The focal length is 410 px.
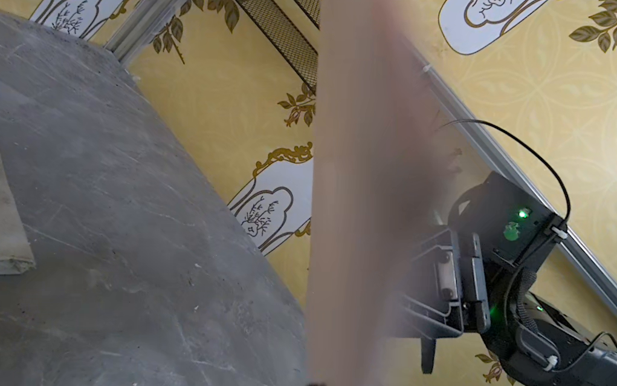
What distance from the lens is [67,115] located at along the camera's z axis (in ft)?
1.73

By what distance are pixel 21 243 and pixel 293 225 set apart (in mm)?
475

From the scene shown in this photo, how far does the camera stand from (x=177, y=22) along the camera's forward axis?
0.81 meters

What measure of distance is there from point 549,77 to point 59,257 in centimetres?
72.6

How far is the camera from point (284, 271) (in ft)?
2.56

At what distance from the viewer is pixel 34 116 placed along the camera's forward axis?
0.47m

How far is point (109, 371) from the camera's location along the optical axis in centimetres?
34.4

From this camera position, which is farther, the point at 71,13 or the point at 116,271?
the point at 71,13

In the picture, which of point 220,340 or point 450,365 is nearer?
point 220,340

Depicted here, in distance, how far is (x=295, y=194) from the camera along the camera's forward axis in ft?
2.52

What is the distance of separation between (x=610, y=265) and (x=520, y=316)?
0.46 metres

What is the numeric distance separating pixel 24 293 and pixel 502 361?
15.16 inches

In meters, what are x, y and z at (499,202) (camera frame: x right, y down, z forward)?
(0.151, 0.007, 0.315)

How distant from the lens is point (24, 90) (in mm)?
490

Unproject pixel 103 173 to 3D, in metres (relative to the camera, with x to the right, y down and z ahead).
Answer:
(-0.252, -0.024, 0.506)

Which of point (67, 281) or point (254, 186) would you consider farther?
point (254, 186)

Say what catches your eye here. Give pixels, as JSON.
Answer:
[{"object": "envelope", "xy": [356, 142]}]

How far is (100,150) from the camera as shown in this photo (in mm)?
533
